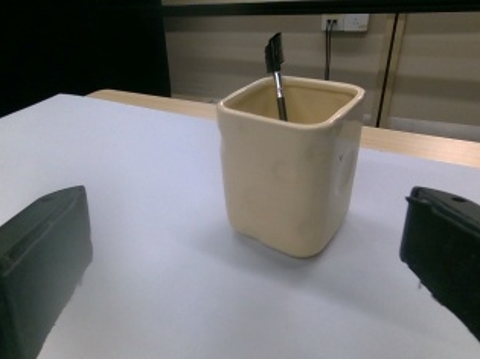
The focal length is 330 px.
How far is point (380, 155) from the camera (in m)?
0.352
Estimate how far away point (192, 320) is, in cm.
21.0
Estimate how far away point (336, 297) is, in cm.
21.4
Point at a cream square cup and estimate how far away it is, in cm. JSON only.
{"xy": [290, 171], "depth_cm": 20.0}
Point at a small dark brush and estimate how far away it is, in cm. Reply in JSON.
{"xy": [276, 64], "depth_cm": 25.5}
